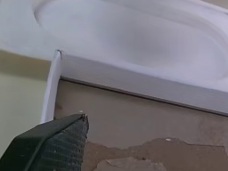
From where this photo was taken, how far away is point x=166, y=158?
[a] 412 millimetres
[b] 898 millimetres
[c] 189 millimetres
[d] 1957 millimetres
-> [c]
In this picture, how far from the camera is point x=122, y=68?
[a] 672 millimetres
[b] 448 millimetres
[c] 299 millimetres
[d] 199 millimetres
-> [d]
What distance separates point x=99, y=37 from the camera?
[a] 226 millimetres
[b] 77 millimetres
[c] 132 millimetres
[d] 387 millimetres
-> [a]
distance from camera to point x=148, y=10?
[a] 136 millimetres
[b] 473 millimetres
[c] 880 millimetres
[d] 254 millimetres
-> [d]
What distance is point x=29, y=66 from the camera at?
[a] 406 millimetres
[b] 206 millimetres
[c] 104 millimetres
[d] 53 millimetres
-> [b]
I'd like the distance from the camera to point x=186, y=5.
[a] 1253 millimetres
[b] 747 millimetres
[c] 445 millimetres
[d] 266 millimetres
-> [d]
